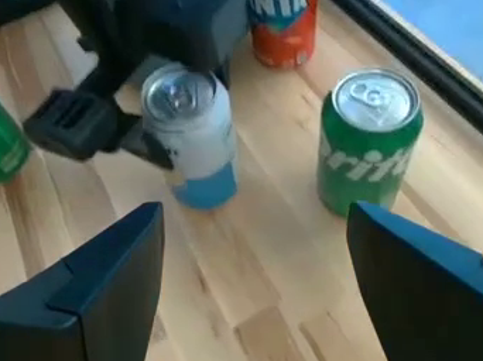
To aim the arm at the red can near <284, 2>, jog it 4.6 cm to the right and 2.9 cm up.
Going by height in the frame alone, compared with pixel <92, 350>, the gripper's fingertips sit higher.
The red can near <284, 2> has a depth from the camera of 40.4 cm.
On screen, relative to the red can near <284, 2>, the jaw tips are lower.
